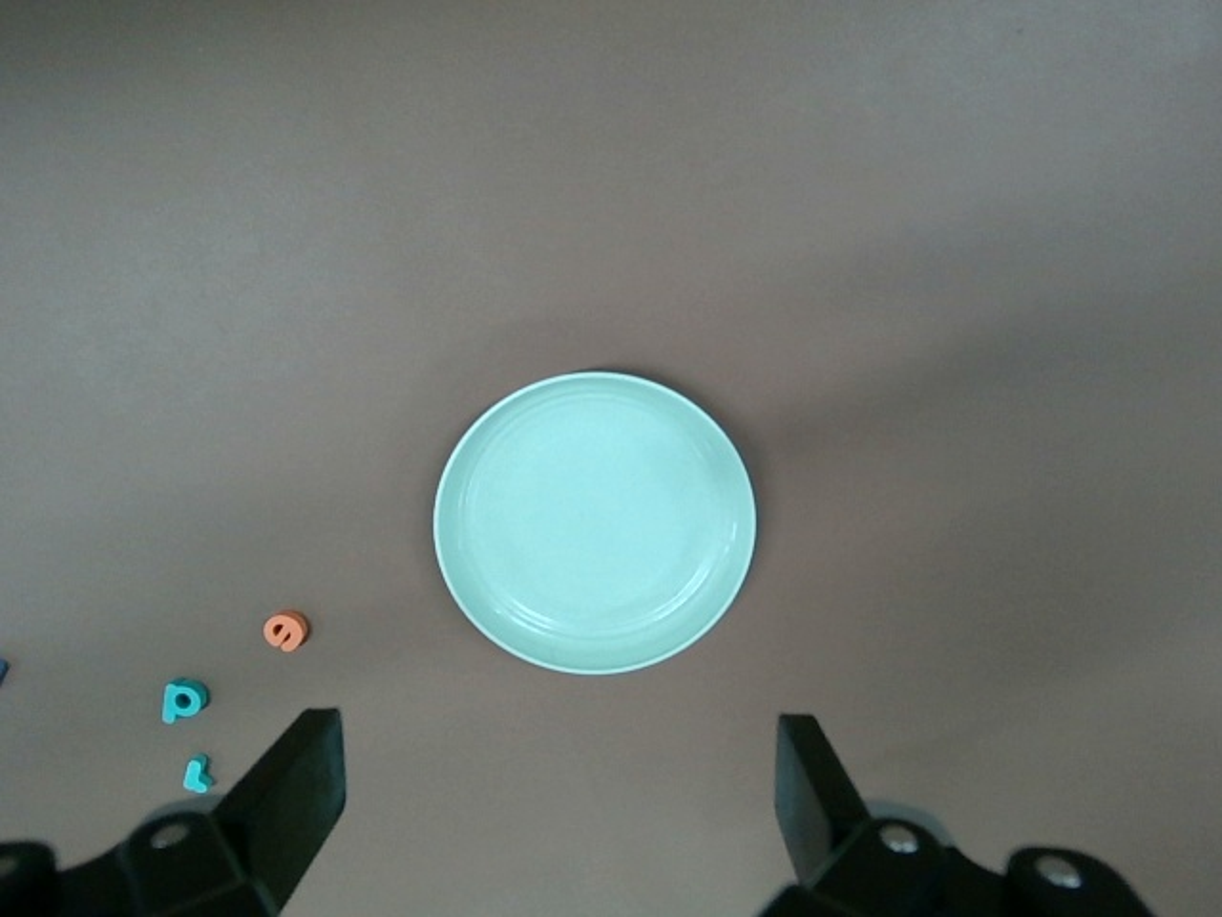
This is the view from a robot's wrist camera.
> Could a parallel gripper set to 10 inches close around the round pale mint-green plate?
yes
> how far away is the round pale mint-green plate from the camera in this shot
approx. 18.7 inches
